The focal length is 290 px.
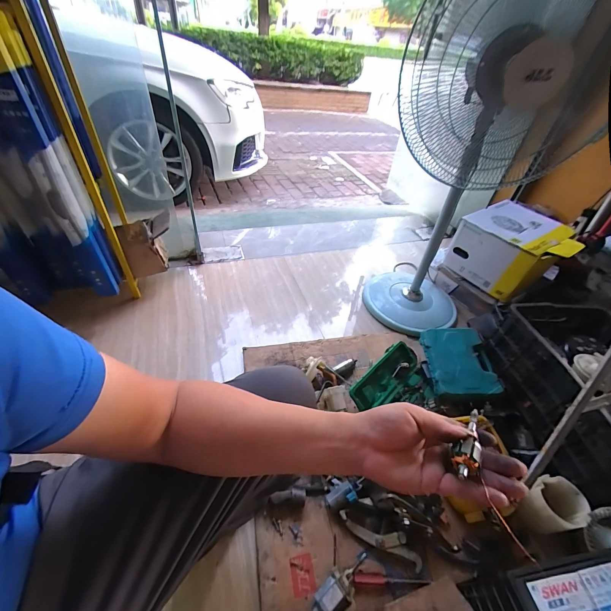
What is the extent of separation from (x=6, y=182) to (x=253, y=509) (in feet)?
3.327

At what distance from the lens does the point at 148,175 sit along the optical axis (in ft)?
6.159

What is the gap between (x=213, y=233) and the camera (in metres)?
1.597

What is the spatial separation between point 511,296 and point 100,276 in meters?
1.499

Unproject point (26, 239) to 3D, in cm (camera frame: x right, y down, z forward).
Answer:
(-85.8, -20.4, 89.0)

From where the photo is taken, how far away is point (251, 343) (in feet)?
3.406

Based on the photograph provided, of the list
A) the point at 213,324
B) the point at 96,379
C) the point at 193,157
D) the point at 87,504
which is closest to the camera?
the point at 96,379

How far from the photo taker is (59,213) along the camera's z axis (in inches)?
32.15

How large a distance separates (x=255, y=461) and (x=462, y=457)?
0.204 m

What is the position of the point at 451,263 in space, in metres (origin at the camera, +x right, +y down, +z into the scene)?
(0.645, -0.184, 1.284)

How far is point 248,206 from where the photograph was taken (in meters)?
2.152

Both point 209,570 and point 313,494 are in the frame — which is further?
point 313,494

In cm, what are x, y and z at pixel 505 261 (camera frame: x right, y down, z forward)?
(75.6, -16.7, 109.6)

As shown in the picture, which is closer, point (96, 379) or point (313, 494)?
point (96, 379)

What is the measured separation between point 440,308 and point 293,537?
38.87 inches

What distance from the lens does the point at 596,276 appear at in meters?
1.154

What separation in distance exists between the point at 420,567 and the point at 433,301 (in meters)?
0.925

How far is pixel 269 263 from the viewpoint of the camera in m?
1.371

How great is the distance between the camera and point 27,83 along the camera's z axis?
0.643 meters

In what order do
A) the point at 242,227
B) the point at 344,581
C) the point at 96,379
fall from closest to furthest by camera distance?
the point at 96,379
the point at 344,581
the point at 242,227

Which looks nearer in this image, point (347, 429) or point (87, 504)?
point (347, 429)

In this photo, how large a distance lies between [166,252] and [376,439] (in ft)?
3.832

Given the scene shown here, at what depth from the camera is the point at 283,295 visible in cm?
124.3
